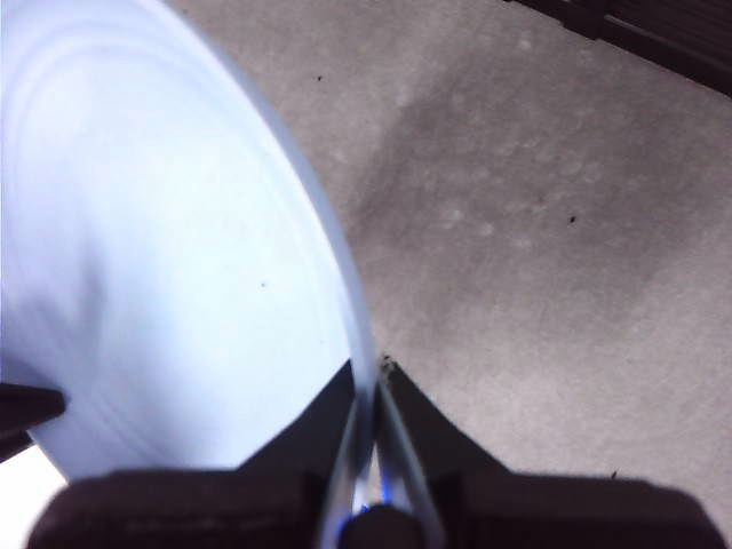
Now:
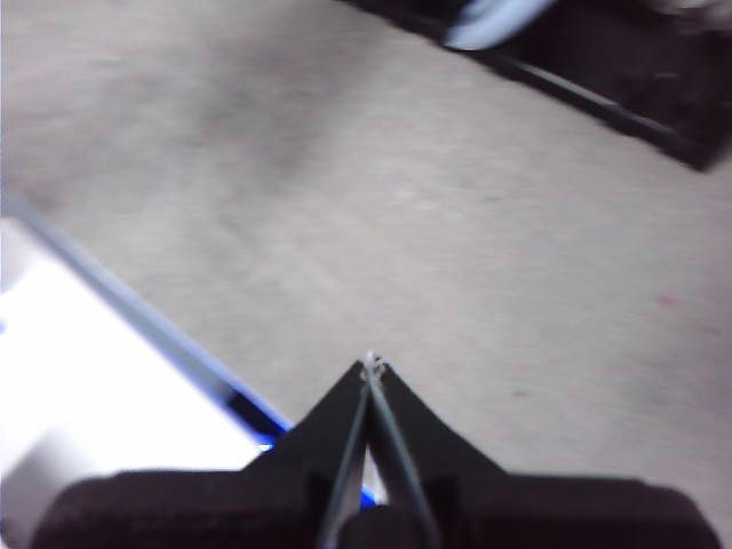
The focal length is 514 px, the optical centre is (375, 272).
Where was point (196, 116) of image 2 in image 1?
hidden
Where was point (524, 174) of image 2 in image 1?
[621, 183]
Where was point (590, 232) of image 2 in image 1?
[715, 268]
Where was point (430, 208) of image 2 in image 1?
[492, 234]
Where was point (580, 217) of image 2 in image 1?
[701, 246]
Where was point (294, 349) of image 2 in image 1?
hidden
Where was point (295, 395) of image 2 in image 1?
hidden
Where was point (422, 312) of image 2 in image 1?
[487, 369]
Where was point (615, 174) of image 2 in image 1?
out of view
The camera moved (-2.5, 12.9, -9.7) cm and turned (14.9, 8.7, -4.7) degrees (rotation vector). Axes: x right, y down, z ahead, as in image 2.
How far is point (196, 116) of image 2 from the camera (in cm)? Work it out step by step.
In image 1: hidden, so can't triangulate
Estimated depth ~ 52.8 cm
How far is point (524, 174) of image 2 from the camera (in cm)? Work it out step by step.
In image 1: (621, 183)
Lens distortion: small
Corrected for the turn = (621, 183) rotated by (-14.9, -8.7, 4.7) degrees = (530, 335)
Parallax in y = 335 - 174 = 161 px
Pixels from centre = 335 - 272 = 63 px
Depth = (focal length * move down - pixels from centre * move ahead) / parallax = (514 * 12.9 - 63 * (-9.7)) / 161 = (6630.6 - (-611.1)) / 161 = 7241.7 / 161 = 45.0 cm
